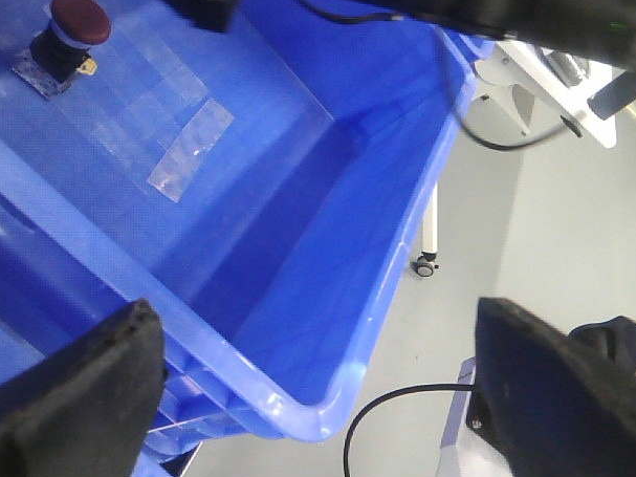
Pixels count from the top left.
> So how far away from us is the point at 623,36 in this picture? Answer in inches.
10.8 in
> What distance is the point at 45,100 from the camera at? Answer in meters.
0.372 m
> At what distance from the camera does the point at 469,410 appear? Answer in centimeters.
51.2 cm
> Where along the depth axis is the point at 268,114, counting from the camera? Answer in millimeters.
523 mm
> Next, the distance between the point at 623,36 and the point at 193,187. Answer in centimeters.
31.8 cm
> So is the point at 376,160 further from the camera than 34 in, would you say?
no
